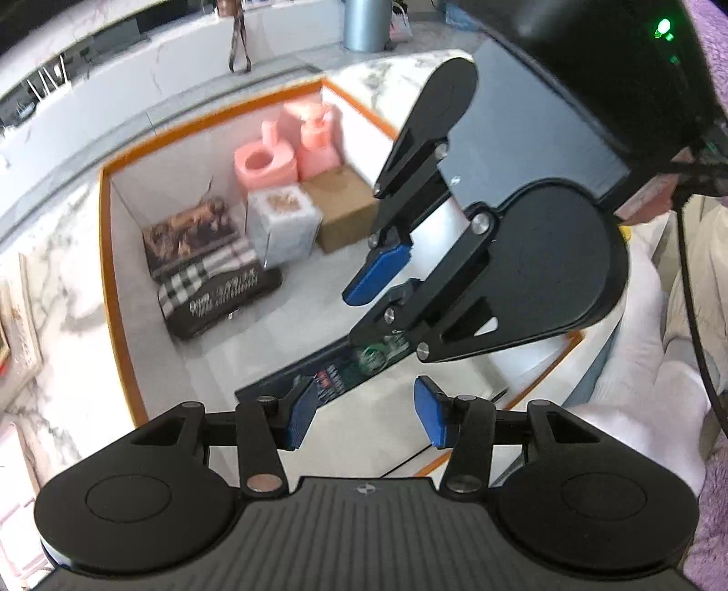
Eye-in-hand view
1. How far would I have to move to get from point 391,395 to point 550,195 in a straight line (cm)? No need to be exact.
approx. 18 cm
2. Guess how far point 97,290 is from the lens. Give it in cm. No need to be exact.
approx. 27 cm
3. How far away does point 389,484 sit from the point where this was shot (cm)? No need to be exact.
approx. 6 cm
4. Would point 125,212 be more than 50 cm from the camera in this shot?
no
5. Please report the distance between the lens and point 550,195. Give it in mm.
approx. 73 mm
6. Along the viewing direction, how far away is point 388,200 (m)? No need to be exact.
approx. 0.16 m
